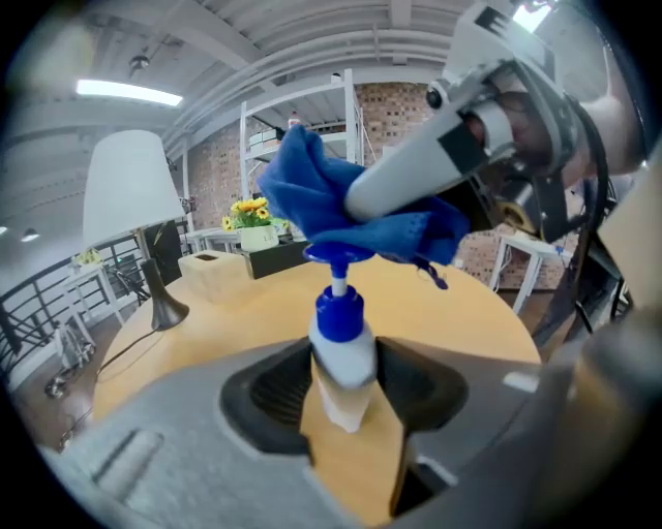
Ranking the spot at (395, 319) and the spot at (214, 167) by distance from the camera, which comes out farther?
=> The spot at (214, 167) is the more distant one.
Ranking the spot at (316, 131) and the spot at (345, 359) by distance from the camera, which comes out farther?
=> The spot at (316, 131) is the more distant one.
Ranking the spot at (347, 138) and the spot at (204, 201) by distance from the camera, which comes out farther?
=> The spot at (204, 201) is the more distant one.
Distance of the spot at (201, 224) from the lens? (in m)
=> Depth: 2.18 m.
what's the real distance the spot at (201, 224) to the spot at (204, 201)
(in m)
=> That's roughly 0.42 m.
